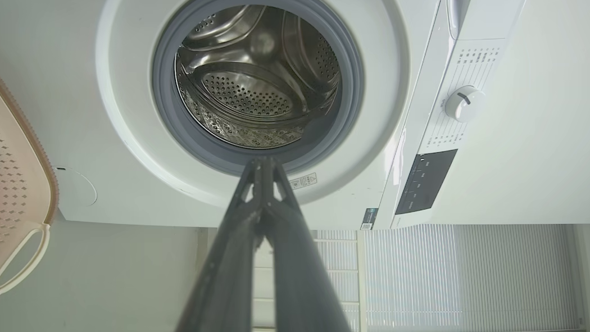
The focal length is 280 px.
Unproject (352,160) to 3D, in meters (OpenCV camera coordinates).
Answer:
(0.105, -0.011, 0.520)

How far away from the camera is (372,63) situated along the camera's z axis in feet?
1.371

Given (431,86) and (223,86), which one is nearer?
(431,86)

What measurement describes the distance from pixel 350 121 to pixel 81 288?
806 millimetres

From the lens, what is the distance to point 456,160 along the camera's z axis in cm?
56.5

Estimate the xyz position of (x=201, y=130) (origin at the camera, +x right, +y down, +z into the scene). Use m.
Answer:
(-0.181, -0.069, 0.516)

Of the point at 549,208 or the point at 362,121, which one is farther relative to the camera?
the point at 549,208

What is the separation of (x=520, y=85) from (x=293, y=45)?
0.504 m

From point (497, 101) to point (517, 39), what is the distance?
10.6 cm

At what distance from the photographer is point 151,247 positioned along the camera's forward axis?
107.0 centimetres

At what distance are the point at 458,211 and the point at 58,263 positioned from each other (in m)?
0.949

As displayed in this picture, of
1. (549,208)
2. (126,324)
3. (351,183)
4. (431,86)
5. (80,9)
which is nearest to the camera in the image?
(80,9)

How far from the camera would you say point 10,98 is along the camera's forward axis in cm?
33.1

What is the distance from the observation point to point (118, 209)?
1.852 feet

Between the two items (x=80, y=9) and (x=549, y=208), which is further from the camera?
(x=549, y=208)

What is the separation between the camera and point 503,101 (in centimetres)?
49.4

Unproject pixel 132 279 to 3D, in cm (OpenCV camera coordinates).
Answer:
(-57.5, 40.6, 94.2)

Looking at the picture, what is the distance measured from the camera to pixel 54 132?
448 mm

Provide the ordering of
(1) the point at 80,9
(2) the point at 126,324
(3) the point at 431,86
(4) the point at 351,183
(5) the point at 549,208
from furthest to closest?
(2) the point at 126,324 > (5) the point at 549,208 > (4) the point at 351,183 > (3) the point at 431,86 > (1) the point at 80,9

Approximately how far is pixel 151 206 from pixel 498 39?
2.227 ft

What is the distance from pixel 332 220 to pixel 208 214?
262 mm

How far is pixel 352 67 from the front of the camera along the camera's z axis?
1.386ft

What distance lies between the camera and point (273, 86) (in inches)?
32.60
